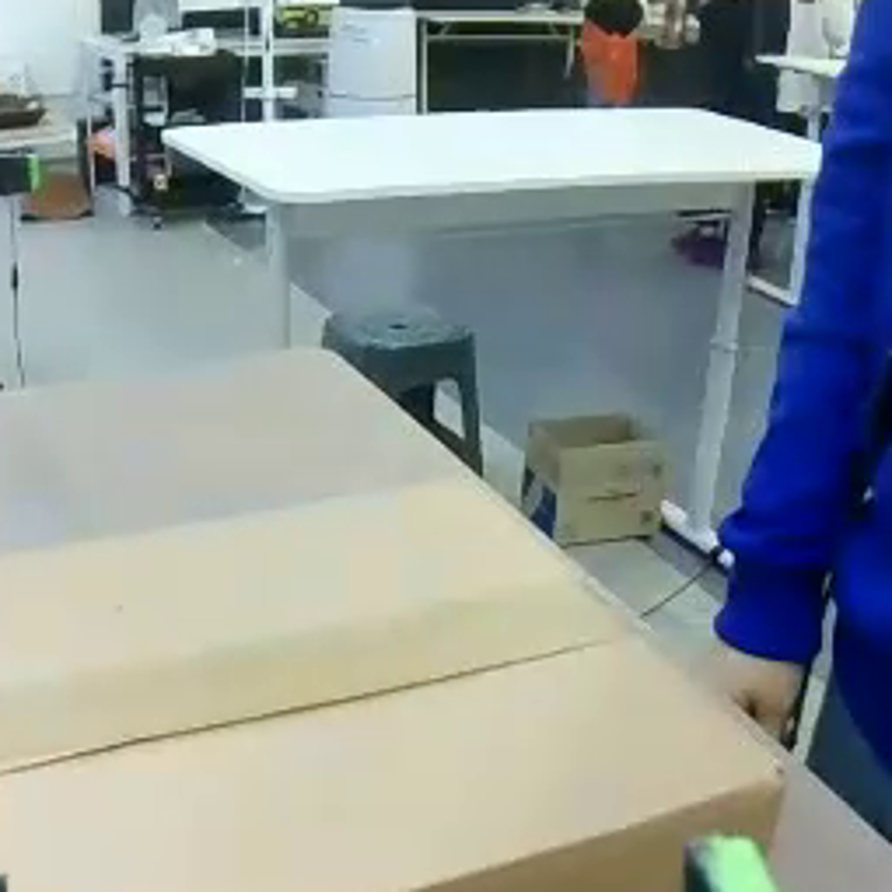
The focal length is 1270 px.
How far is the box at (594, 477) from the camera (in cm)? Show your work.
True size ≈ 24.2 cm
Edges: (594, 418), (594, 540)
Apparent size = 540 - 418 = 122 px
Distance from the camera = focal length · true size / apparent size = 1270 · 24.2 / 122 = 251.9 cm
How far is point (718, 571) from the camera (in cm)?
234.9
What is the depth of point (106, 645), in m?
0.475
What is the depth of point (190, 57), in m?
4.169
